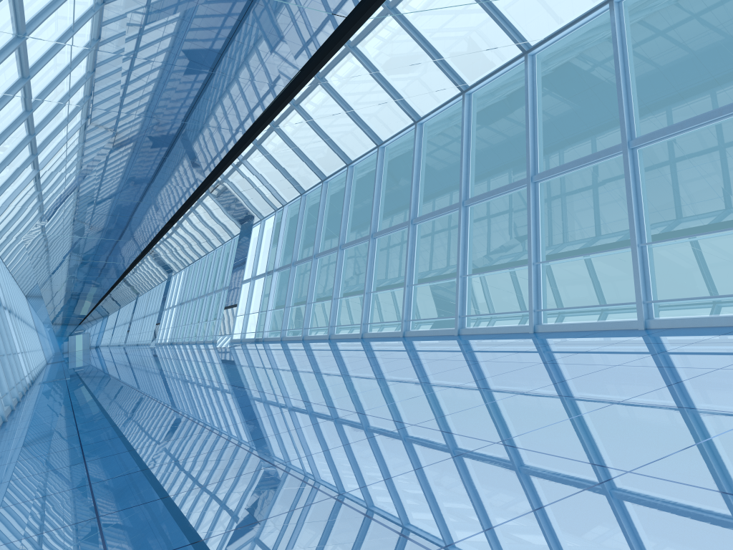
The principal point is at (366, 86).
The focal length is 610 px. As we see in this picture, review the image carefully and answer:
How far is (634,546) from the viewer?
1965 mm

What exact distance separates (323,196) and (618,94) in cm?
1203

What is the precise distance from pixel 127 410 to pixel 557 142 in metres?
46.0

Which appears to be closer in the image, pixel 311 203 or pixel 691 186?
pixel 311 203

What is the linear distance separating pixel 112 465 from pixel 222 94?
4422mm

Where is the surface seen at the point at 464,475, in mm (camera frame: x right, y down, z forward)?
(477, 1904, 2962)

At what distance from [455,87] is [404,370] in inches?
224

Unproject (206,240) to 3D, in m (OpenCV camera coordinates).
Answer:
(-6.74, 6.53, 25.55)

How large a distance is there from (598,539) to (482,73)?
30.9ft

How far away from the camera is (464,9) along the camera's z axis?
7072mm

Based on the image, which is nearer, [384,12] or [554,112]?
[384,12]

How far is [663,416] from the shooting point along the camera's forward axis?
339 cm

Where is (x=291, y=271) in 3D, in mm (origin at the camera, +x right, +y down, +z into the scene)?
(-2433, 6014, 19710)

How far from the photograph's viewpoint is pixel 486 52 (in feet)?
31.7

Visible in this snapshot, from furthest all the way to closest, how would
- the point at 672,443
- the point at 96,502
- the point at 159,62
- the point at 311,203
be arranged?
the point at 311,203 > the point at 159,62 > the point at 96,502 > the point at 672,443

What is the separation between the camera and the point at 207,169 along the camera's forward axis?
1140 centimetres

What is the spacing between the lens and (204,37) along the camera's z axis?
21.6 ft

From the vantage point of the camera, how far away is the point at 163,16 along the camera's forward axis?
6.19 meters

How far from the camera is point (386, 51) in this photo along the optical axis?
7652mm

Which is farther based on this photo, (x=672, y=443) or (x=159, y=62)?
(x=159, y=62)

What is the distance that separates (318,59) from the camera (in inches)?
293

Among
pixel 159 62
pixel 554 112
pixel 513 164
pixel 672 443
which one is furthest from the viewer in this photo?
pixel 554 112

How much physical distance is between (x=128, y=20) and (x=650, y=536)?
5.87m
